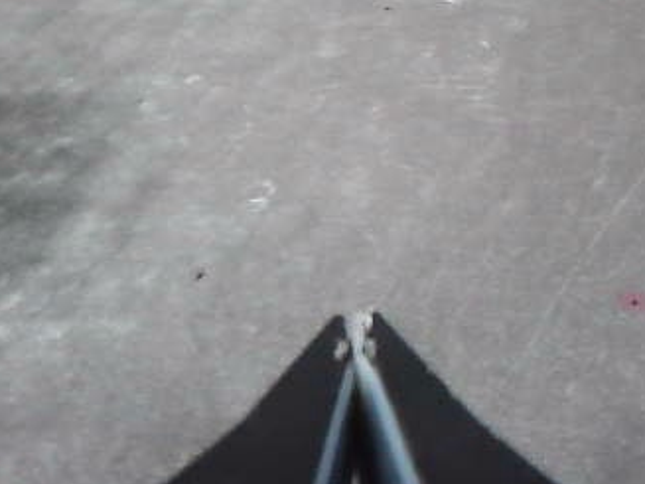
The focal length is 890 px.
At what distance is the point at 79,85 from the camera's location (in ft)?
1.609

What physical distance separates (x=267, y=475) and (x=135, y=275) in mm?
275

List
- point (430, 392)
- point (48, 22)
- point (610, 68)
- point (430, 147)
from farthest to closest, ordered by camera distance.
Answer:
point (48, 22) > point (610, 68) > point (430, 147) > point (430, 392)

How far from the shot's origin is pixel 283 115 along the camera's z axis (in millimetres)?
429

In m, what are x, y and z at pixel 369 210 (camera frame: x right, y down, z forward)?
(0.019, -0.013, 0.359)

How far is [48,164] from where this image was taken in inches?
16.88

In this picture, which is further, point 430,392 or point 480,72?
point 480,72

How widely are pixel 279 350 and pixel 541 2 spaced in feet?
0.911

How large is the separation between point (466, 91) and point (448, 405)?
33.4cm

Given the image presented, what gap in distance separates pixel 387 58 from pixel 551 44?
0.276 feet

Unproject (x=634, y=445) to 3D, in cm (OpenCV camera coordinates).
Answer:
(8.8, 5.7, 25.3)

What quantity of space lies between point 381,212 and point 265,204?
5.1cm

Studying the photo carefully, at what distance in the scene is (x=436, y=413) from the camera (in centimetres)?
9.8

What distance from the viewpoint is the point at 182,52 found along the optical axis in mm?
505

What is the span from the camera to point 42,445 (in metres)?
0.292

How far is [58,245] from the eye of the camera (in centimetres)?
37.5

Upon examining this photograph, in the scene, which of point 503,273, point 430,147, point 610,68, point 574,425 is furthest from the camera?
point 610,68

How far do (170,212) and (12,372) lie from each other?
0.094 m

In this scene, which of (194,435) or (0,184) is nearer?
(194,435)

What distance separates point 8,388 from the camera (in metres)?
0.315

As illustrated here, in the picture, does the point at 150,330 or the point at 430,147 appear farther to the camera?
the point at 430,147

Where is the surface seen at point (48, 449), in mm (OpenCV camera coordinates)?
(-86, 65, 291)

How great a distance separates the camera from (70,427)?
296mm
